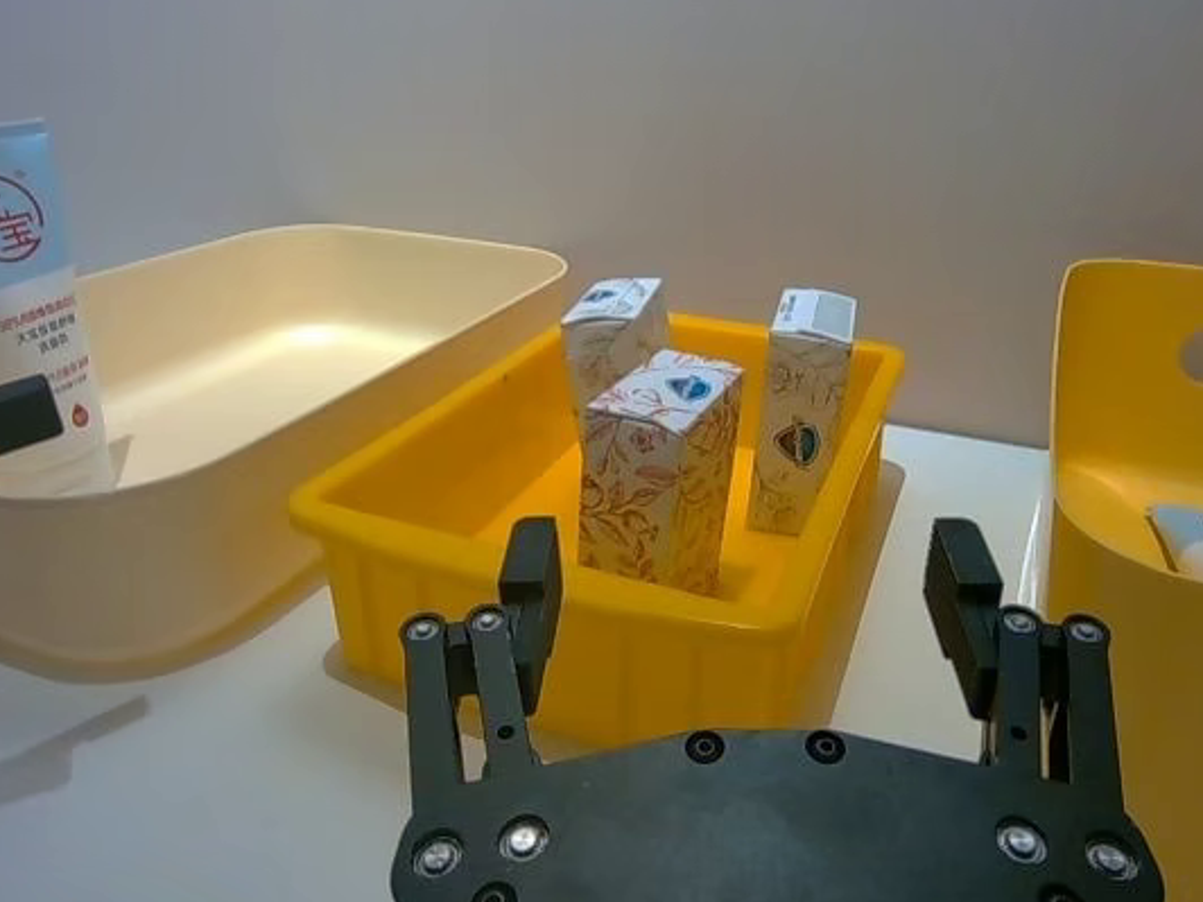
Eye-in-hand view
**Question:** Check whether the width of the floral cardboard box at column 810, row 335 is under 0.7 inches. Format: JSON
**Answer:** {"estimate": false}

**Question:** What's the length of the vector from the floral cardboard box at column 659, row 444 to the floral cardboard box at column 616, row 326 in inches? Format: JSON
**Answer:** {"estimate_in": 3.9}

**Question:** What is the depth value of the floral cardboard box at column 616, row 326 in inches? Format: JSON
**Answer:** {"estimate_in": 14.8}

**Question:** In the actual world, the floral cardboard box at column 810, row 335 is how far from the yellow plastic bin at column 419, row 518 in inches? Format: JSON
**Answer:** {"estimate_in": 6.9}

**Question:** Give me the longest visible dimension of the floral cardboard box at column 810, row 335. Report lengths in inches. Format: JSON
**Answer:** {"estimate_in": 4.4}

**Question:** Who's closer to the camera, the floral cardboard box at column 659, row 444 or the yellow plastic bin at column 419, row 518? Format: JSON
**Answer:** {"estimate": "floral cardboard box"}

